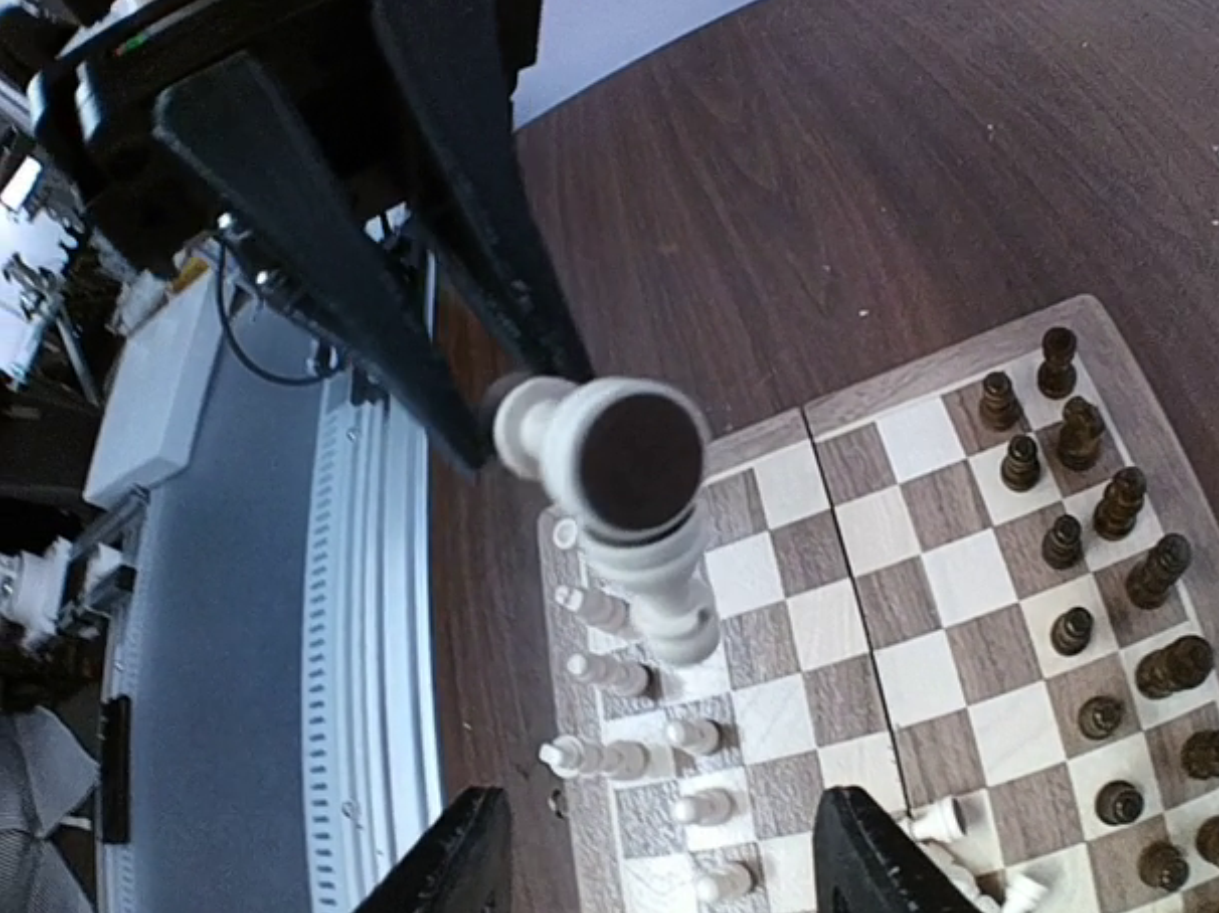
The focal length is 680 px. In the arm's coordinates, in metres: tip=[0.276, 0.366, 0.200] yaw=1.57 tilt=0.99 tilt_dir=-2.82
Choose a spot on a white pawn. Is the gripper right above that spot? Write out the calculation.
White pawn: at (697, 737)
Spot straight below the gripper: (869, 800)
Gap right in the picture ≈ -0.059 m
Gap up in the picture ≈ 0.030 m
Picture right, in the arm's axes = (cos(yaw), sin(yaw)) = (cos(1.57), sin(1.57)) = (0.001, 1.000)
Picture up, in the arm's axes = (-sin(yaw), cos(yaw)) = (-1.000, 0.001)
Move = gap right × picture right + gap up × picture up = -0.059 × (0.001, 1.000) + 0.030 × (-1.000, 0.001) = (-0.030, -0.059) m
New position = tip + move = (0.276, 0.366) + (-0.030, -0.059) = (0.246, 0.307) m
Distance to move = √((-0.030)² + (-0.059)²) = 0.066 m
Lined up (within 0.02 m)? 0.066 ≥ 0.02, so no
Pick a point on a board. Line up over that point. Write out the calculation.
Board: at (886, 662)
Spot straight below the gripper: (869, 800)
Gap right in the picture ≈ 0.015 m
Gap up in the picture ≈ 0.051 m
Picture right, in the arm's axes = (cos(yaw), sin(yaw)) = (cos(1.57), sin(1.57)) = (0.001, 1.000)
Picture up, in the arm's axes = (-sin(yaw), cos(yaw)) = (-1.000, 0.001)
Move = gap right × picture right + gap up × picture up = 0.015 × (0.001, 1.000) + 0.051 × (-1.000, 0.001) = (-0.051, 0.015) m
New position = tip + move = (0.276, 0.366) + (-0.051, 0.015) = (0.225, 0.381) m
Distance to move = √((-0.051)² + 0.015²) = 0.053 m
Lined up to begin with (within 0.02 m)? 0.053 ≥ 0.02, so no
